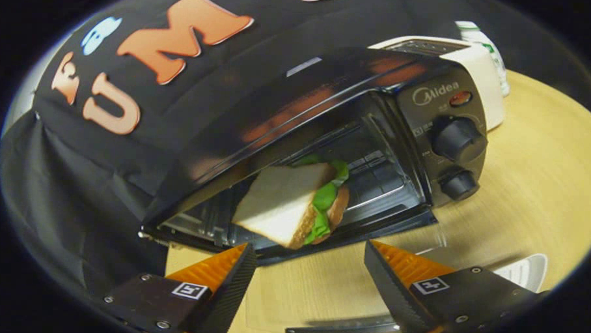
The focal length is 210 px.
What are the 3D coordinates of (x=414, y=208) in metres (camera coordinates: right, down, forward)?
(0.120, 0.049, 0.189)

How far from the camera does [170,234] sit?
0.22 metres

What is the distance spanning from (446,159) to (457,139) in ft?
0.10

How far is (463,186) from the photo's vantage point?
0.13 metres

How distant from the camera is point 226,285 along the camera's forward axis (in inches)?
3.41

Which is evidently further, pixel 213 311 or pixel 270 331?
pixel 270 331

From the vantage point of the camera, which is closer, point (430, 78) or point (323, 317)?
point (430, 78)

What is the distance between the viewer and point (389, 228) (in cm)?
20.3

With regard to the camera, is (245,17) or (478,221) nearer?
(478,221)

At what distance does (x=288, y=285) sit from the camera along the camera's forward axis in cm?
25.5

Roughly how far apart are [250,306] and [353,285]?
195 mm

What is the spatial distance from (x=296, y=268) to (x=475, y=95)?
0.29m

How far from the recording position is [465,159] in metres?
0.09

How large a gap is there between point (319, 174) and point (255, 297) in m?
0.26

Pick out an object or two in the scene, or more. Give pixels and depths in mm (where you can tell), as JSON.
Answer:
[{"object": "wooden desk", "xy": [537, 190]}, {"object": "toaster oven", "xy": [342, 125]}, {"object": "white toaster", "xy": [472, 57]}, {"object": "white plate", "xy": [527, 272]}, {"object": "sandwich", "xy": [293, 203], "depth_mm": 211}]

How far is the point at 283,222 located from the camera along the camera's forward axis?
20.6cm

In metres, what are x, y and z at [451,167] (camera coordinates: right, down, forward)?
(0.107, 0.000, 0.118)

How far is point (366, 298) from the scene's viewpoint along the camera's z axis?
7.08 inches
